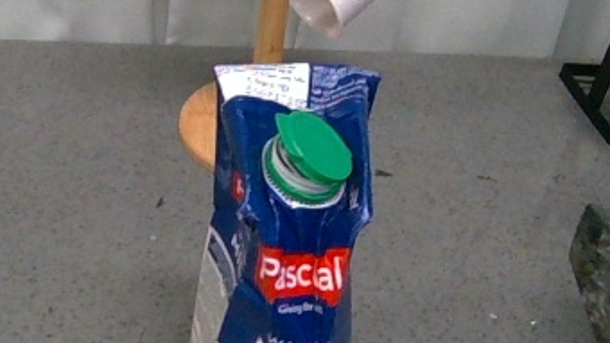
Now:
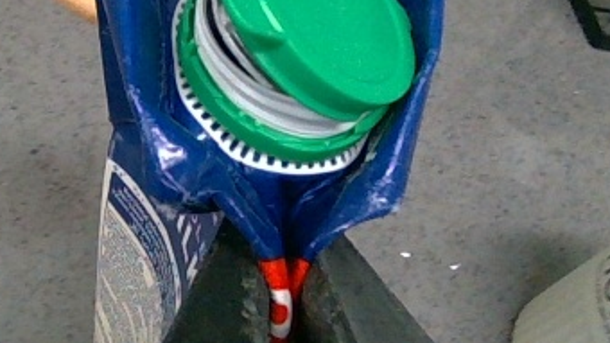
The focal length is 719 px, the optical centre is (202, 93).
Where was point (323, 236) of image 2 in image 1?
on the gripper
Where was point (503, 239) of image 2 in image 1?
[569, 301]
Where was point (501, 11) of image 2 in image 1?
[541, 143]
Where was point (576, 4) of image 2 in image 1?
[602, 130]
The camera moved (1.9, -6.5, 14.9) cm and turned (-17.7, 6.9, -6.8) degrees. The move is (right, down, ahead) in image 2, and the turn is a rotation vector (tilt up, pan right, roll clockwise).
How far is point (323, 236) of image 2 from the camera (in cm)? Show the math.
Match in image 1: it moves with the camera, so can't triangulate
Depth ≈ 8.2 cm
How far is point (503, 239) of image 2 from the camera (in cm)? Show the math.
Match in image 1: (569, 301)
Lens distortion: small
Corrected for the turn = (569, 301) rotated by (17.7, -6.9, 6.8) degrees = (440, 102)
Disparity in y = 102 - 239 = -137 px
Pixels from centre = 102 - 93 = 9 px
Depth = (focal length × move down - pixels from centre × move ahead) / disparity = (719 × (-6.5) - 9 × 14.9) / (-137) = (-4673.5 - 134.1) / (-137) = -4807.6 / (-137) = 35.1 cm
